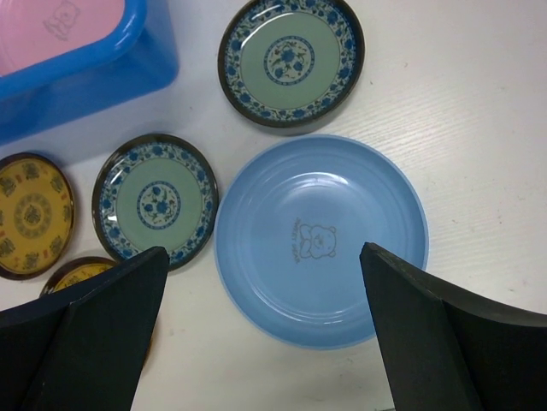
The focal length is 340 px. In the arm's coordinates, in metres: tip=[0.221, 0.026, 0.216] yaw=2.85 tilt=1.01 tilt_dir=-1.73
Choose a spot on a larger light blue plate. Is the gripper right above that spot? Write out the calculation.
Larger light blue plate: at (302, 207)
Going straight down, the gripper lands at: (314, 249)
Gap right in the image ~ -0.010 m
Gap up in the image ~ 0.044 m
Image right, in the arm's axes = (cos(yaw), sin(yaw)) = (cos(2.85), sin(2.85)) = (-0.958, 0.287)
Image up, in the arm's axes = (-sin(yaw), cos(yaw)) = (-0.287, -0.958)
Move = gap right * image right + gap up * image up = -0.010 * (-0.958, 0.287) + 0.044 * (-0.287, -0.958) = (-0.003, -0.045) m
New position = tip + move = (0.221, 0.026) + (-0.003, -0.045) = (0.218, -0.019) m
Distance to move = sqrt((-0.003)**2 + (-0.045)**2) = 0.045 m
Lined up (within 0.02 m)? 0.045 >= 0.02, so no
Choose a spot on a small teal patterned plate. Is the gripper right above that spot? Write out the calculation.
Small teal patterned plate: at (155, 192)
Going straight down, the gripper lands at: (314, 249)
Gap right in the image ~ -0.178 m
Gap up in the image ~ 0.068 m
Image right, in the arm's axes = (cos(yaw), sin(yaw)) = (cos(2.85), sin(2.85)) = (-0.958, 0.287)
Image up, in the arm's axes = (-sin(yaw), cos(yaw)) = (-0.287, -0.958)
Move = gap right * image right + gap up * image up = -0.178 * (-0.958, 0.287) + 0.068 * (-0.287, -0.958) = (0.151, -0.116) m
New position = tip + move = (0.221, 0.026) + (0.151, -0.116) = (0.372, -0.090) m
Distance to move = sqrt(0.151**2 + (-0.116)**2) = 0.190 m
Lined up (within 0.02 m)? 0.190 >= 0.02, so no
